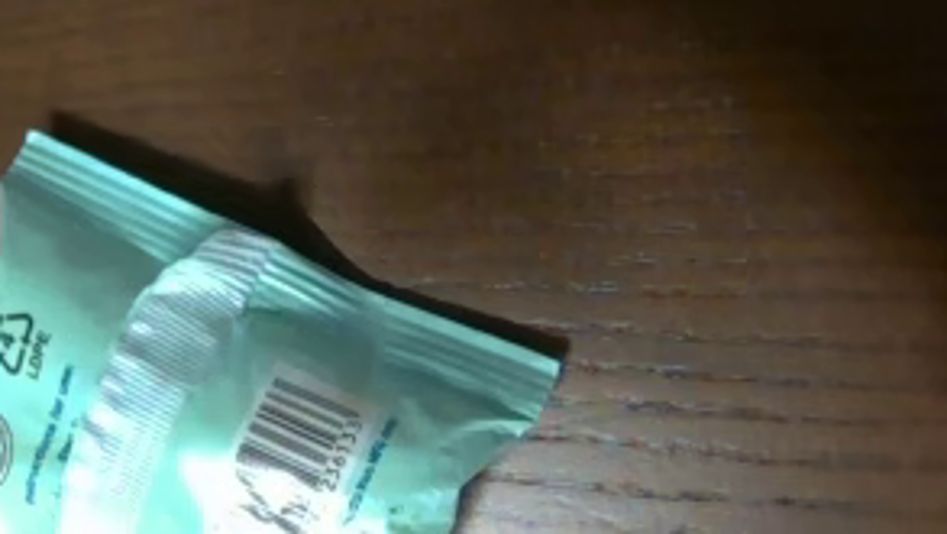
Q: How long would the small barcode at <302, 435> be if I held it up to a ruler? No need to be exact.
A: 2 centimetres
